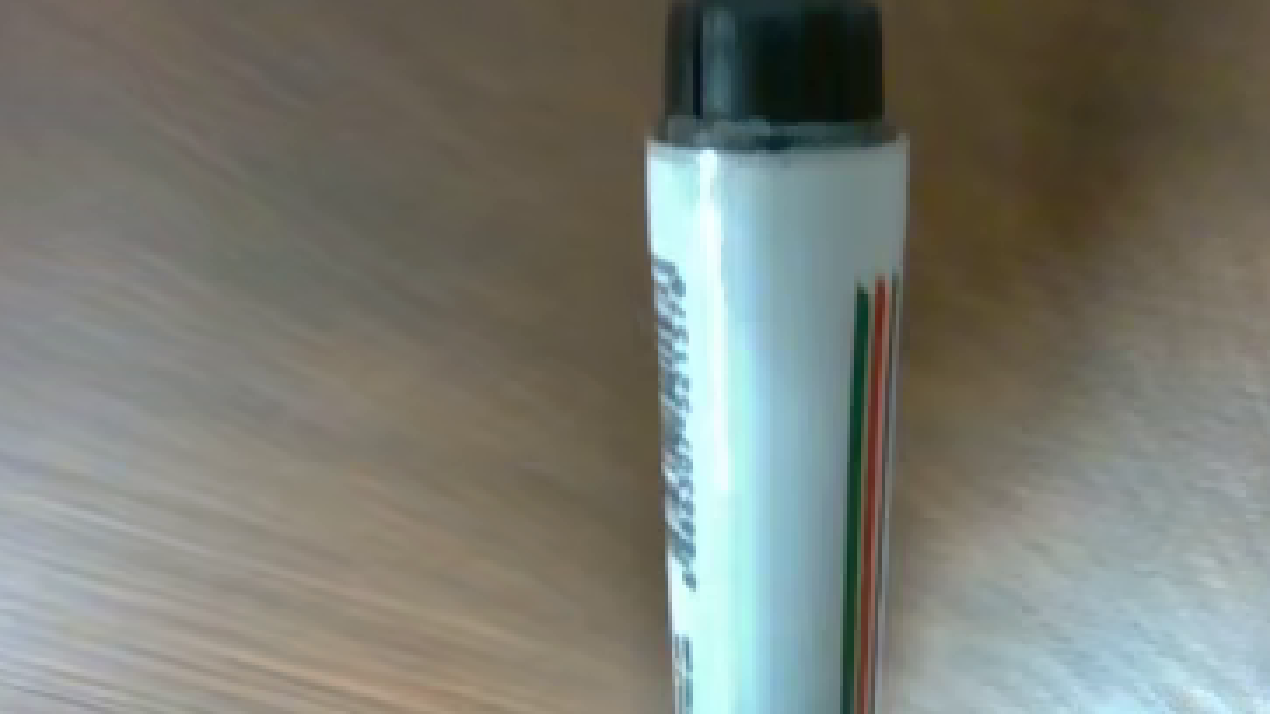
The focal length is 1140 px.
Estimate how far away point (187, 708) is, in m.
0.126
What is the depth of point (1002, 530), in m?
0.106
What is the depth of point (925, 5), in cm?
9.4
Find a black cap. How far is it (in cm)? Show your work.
Location: (771, 36)
Endpoints: (666, 52), (879, 52)
Apparent size = 879 − 666 = 213 px
Actual size ≈ 1.3 cm
Depth = focal length × actual size / apparent size = 1140 × 1.3 / 213 = 7.0 cm
